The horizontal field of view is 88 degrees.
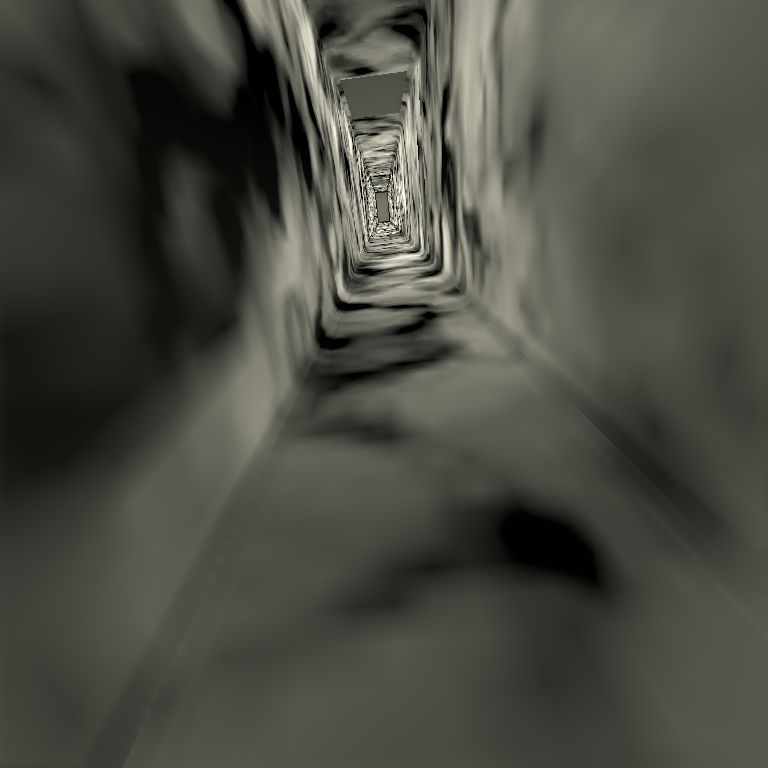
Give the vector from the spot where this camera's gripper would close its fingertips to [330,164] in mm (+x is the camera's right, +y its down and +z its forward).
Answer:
(-20, -85, -28)

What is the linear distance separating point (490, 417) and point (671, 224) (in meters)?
0.03

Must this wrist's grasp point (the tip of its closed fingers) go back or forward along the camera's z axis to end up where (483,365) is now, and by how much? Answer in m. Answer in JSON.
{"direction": "back", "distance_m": 0.104}

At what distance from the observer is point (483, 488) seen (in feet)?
0.12

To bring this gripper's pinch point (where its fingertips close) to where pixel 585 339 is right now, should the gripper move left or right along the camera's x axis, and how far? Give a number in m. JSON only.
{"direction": "right", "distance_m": 0.022}

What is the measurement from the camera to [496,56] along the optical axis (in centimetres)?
6.6

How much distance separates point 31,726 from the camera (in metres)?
0.02

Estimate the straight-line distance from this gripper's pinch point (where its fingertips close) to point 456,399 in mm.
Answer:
114

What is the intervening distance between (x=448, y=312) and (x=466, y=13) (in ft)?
0.20

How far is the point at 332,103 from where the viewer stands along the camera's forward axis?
0.17 m

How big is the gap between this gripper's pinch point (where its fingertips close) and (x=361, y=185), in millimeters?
273

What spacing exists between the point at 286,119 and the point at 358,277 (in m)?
0.10

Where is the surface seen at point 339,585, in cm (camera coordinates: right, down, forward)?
(-0.3, 1.5, 2.9)

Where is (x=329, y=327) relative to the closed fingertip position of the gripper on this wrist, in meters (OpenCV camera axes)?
(-0.014, -0.021, -0.073)

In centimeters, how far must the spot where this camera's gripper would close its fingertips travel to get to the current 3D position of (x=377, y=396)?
11.0

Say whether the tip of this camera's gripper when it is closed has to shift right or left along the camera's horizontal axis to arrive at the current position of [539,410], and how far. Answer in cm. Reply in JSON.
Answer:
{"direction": "right", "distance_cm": 1.8}

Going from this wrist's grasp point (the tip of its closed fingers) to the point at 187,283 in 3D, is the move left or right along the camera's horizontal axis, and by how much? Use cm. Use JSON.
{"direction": "left", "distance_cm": 1.7}

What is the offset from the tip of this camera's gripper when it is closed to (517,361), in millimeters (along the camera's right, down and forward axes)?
(21, -11, -105)
